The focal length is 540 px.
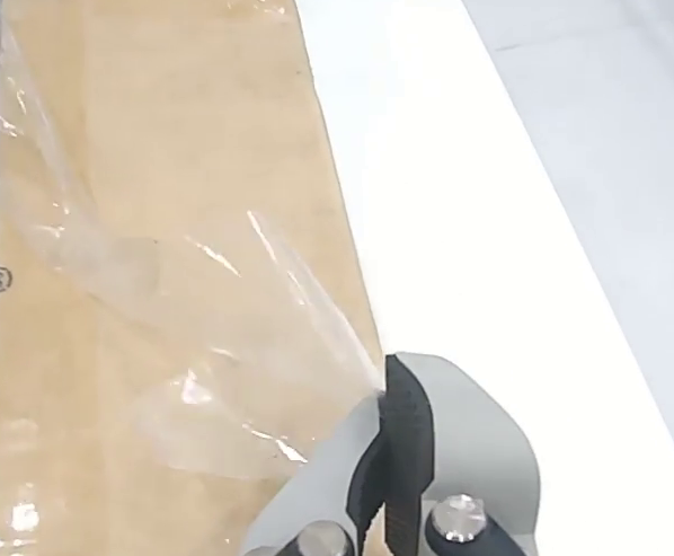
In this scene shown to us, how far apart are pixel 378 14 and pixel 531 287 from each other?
11.74 inches

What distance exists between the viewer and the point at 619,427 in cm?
32.5

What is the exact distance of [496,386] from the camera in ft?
1.123

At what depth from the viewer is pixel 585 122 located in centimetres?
123.9

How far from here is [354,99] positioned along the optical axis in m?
0.472

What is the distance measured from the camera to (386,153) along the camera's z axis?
0.443m

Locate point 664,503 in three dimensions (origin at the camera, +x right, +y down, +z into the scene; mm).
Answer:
(200, 139, 300)

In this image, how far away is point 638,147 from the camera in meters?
1.209

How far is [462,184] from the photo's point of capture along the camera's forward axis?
42.6cm

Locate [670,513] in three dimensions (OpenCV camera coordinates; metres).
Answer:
(0.202, 0.144, 0.297)

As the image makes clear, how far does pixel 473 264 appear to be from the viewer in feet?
1.279

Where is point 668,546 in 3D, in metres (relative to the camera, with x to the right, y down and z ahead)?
(0.197, 0.161, 0.287)

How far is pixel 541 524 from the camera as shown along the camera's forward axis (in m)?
0.298
